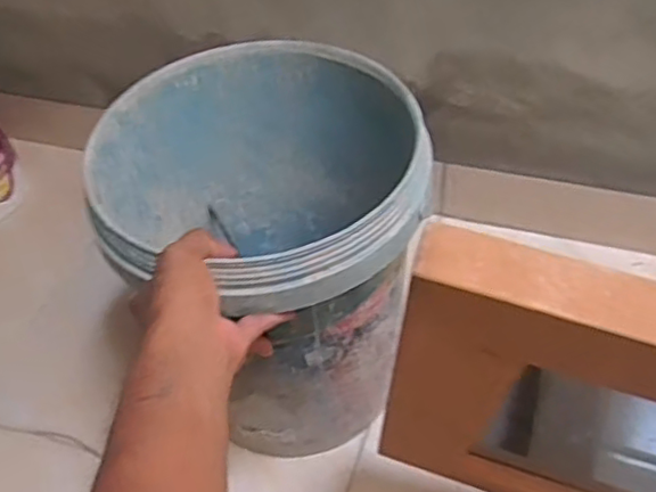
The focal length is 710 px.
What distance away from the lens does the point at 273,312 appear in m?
0.559

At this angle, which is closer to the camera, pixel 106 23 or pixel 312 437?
pixel 312 437

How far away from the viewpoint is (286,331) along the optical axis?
62.8 cm

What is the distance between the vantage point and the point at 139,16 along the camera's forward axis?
3.282ft

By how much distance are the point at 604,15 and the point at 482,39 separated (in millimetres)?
137

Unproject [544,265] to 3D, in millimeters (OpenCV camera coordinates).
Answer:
(106, 10, 350)

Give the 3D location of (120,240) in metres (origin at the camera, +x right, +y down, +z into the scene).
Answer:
(-0.167, -0.004, 0.564)

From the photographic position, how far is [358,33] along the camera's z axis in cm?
89.5

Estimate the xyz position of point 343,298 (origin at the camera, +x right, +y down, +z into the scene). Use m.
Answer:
(0.013, 0.046, 0.613)

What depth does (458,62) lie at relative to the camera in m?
0.884

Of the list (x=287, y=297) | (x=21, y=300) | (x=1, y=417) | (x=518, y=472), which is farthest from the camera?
(x=21, y=300)

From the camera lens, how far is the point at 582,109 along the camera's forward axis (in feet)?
2.859

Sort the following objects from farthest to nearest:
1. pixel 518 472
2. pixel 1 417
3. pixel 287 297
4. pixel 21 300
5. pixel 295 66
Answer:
pixel 21 300
pixel 1 417
pixel 295 66
pixel 518 472
pixel 287 297

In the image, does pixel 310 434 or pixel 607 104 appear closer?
pixel 310 434

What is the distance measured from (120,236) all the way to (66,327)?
16.64 inches

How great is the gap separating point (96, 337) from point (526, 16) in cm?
65.1

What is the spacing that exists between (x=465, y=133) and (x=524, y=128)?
77 millimetres

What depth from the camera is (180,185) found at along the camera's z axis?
2.594ft

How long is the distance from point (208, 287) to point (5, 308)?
62.4cm

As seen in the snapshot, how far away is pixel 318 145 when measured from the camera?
819 millimetres

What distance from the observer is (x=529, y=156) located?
934mm

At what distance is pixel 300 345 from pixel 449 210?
472mm

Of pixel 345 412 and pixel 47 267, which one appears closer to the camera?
pixel 345 412
